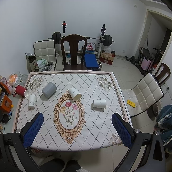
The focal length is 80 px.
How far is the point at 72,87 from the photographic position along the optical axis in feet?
2.23

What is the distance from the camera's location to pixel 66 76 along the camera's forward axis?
75.1cm

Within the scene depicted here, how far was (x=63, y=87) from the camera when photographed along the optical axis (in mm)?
668

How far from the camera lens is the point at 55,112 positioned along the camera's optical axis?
0.52 m

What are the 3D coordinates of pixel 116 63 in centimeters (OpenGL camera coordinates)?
(98.7, 71.9, -242.2)

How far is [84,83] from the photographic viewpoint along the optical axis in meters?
0.72

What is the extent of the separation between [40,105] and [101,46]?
7.242 ft

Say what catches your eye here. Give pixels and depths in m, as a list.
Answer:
- white padded chair (145, 92): 0.903 m

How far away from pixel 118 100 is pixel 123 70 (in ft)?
6.18

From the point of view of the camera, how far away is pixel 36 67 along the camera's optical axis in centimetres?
110.4

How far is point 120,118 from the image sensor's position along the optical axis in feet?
0.30

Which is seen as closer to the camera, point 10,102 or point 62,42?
point 10,102

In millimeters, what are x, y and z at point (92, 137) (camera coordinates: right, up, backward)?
(51, -326, -441)

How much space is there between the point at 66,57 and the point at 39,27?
1277 millimetres

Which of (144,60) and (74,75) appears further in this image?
(144,60)

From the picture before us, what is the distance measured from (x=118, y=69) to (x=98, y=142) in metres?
2.15

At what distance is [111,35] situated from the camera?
2064mm

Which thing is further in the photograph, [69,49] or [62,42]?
[69,49]
